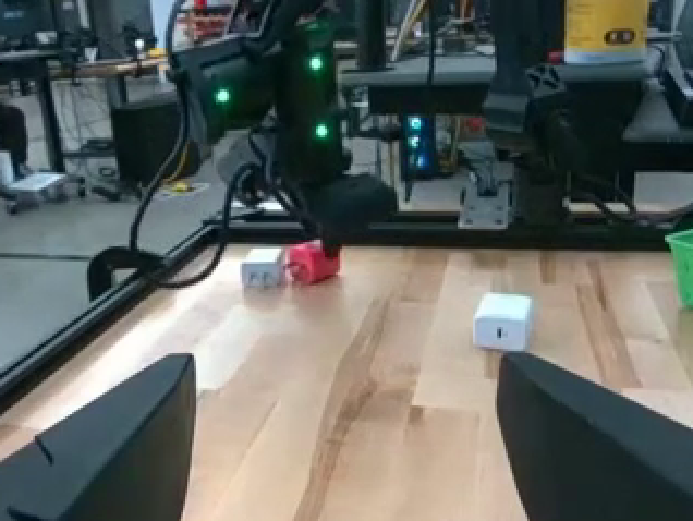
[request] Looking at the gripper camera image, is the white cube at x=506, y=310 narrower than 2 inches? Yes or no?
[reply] Yes.
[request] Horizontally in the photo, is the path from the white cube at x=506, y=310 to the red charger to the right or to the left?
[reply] left
